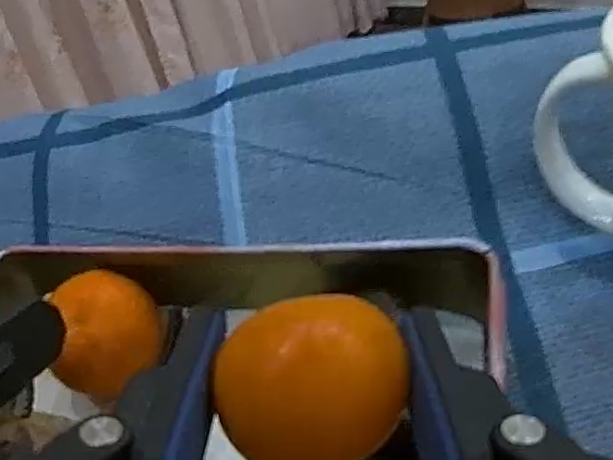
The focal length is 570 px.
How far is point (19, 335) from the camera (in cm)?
12.8
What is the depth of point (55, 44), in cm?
124.9
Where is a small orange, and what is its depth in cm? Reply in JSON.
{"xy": [311, 381], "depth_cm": 9.6}
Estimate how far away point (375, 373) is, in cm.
9.9
